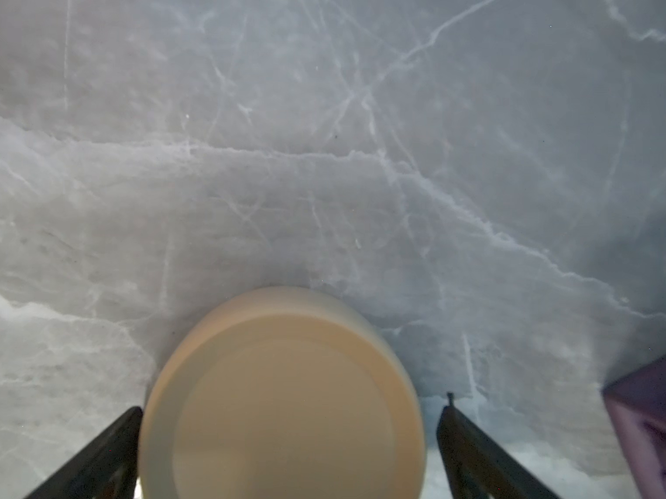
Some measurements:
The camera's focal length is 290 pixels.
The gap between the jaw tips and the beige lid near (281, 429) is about 1.7 centimetres.
